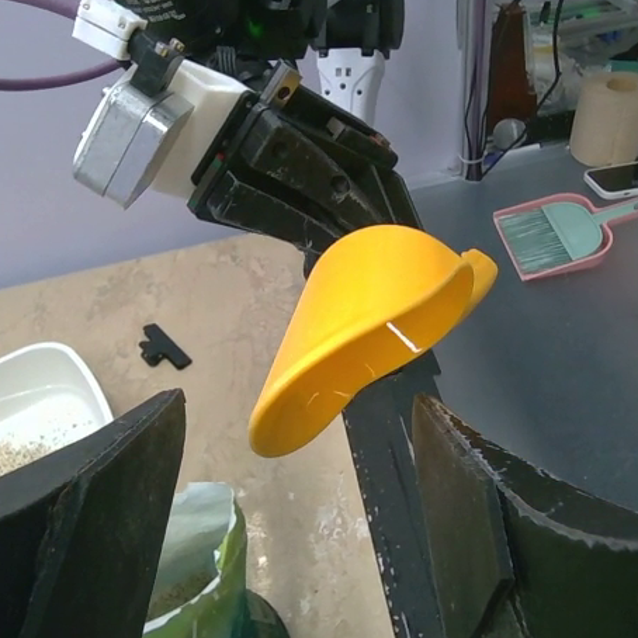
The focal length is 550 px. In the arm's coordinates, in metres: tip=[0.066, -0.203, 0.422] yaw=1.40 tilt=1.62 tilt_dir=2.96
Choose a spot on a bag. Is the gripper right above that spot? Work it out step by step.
Bag: pixel (204, 609)
Spot straight below the gripper: (297, 408)
Gap right in the picture ≈ -0.095 m
Gap up in the picture ≈ 0.012 m (measured parallel to the ground, though from here the point appears below the landing spot)
Picture right, in the arm's axes = (cos(yaw), sin(yaw)) = (cos(1.40), sin(1.40)) = (0.170, 0.985)
Picture up, in the arm's axes = (-sin(yaw), cos(yaw)) = (-0.985, 0.170)
Move = gap right × picture right + gap up × picture up = -0.095 × (0.170, 0.985) + 0.012 × (-0.985, 0.170) = (-0.028, -0.092) m
New position = tip + move = (0.066, -0.203) + (-0.028, -0.092) = (0.038, -0.295) m
Length of the move = √((-0.028)² + (-0.092)²) = 0.096 m
Lined up (within 0.02 m)? 0.096 ≥ 0.02, so no
